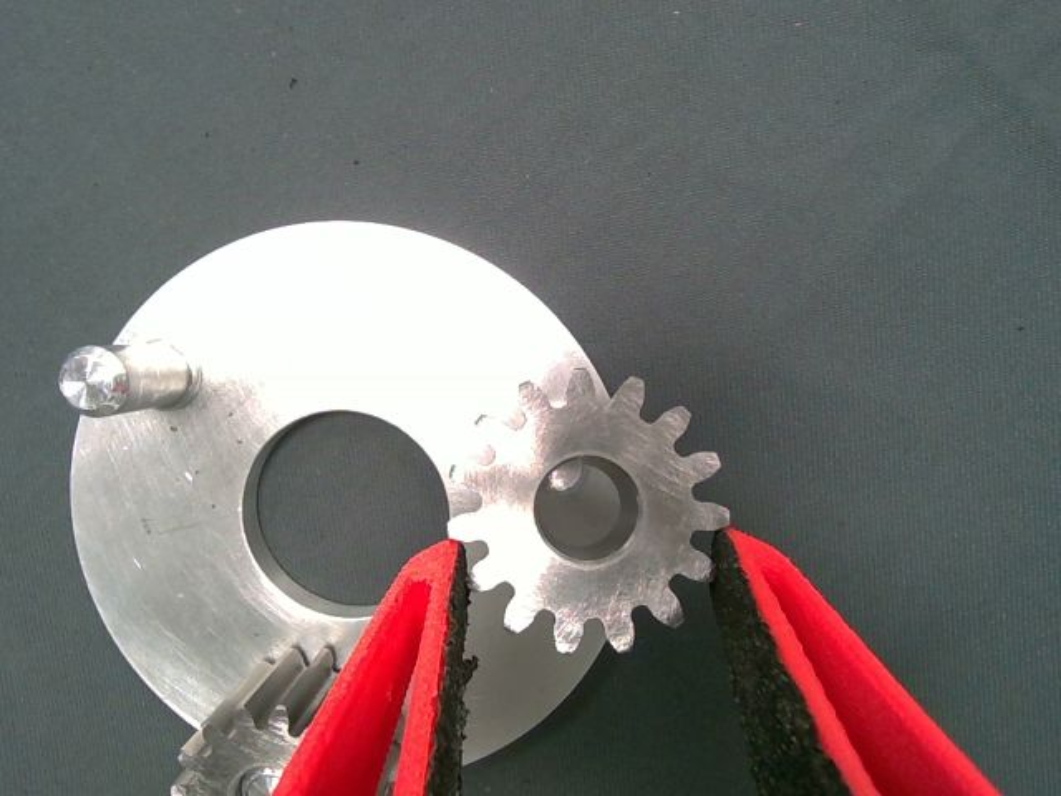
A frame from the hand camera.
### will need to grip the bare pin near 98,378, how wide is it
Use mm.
14 mm or so.

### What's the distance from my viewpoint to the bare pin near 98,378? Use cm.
Maybe 12.2 cm.

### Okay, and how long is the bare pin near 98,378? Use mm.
It measures roughly 30 mm.

